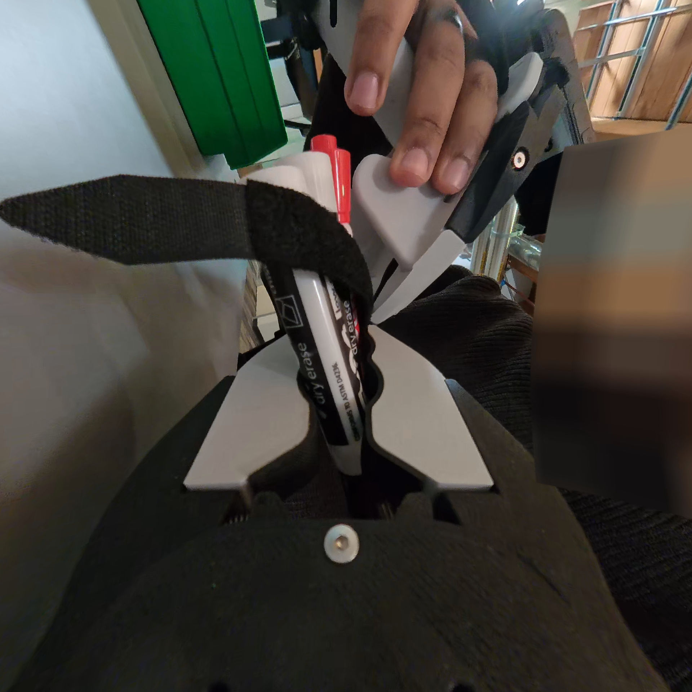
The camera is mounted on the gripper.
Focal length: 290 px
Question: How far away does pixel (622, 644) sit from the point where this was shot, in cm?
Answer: Its depth is about 4.3 centimeters.

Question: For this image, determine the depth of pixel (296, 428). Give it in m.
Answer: It's roughly 0.076 meters from the lens.

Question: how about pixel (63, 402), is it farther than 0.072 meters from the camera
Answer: yes

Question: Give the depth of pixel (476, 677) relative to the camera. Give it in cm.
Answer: Depth: 3.7 centimeters.

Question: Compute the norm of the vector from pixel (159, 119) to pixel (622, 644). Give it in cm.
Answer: Looks like 36.8 centimeters.

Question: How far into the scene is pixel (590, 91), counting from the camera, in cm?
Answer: Looks like 238.3 centimeters.

